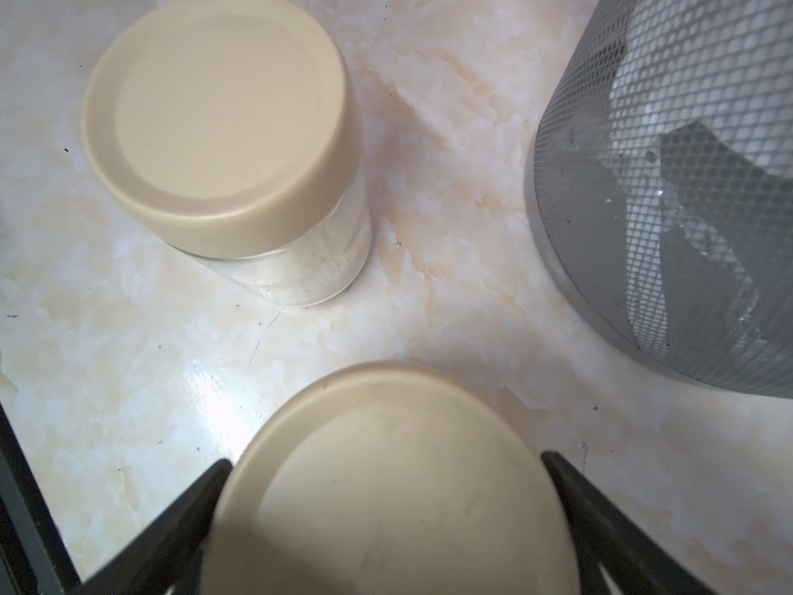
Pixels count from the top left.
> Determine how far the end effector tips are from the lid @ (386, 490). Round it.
3cm
